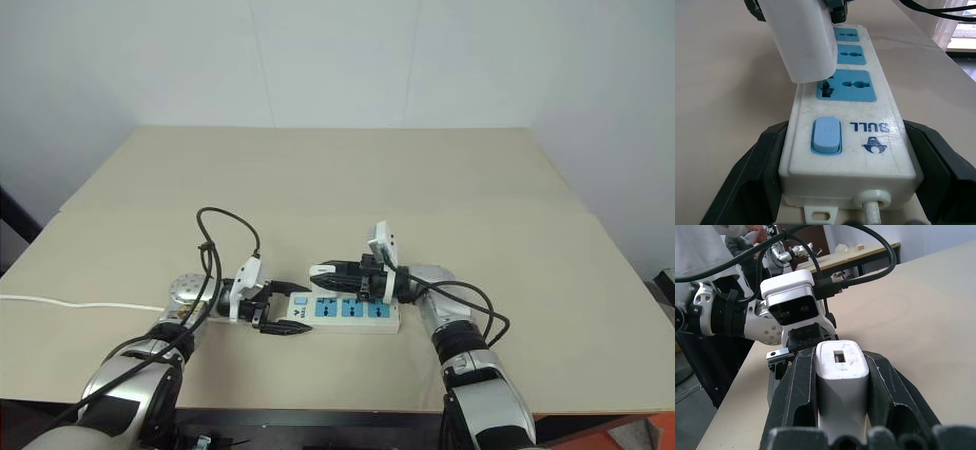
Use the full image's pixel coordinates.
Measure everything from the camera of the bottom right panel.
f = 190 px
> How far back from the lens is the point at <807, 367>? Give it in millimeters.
73 mm.
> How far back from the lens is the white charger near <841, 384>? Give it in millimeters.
72 mm.
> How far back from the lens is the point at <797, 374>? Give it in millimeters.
69 mm.
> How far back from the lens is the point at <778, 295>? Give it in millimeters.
148 mm.
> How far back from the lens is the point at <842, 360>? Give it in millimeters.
84 mm.
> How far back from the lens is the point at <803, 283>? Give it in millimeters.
148 mm.
